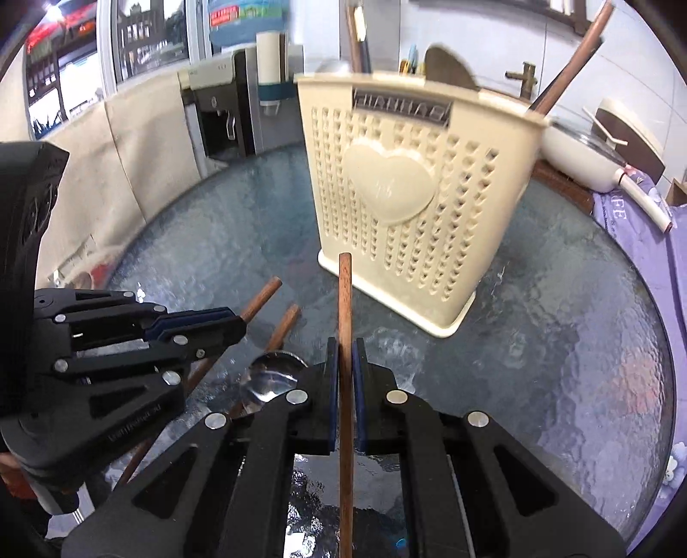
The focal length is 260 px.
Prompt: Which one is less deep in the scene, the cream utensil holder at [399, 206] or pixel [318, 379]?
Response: Pixel [318, 379].

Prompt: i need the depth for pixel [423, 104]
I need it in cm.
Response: 9.2cm.

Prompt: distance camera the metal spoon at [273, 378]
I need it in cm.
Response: 14.2cm.

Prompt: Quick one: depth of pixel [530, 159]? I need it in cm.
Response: 7.9cm.

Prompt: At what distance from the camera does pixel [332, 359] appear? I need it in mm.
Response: 103mm.

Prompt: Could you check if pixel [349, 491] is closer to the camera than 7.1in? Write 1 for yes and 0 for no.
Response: 1

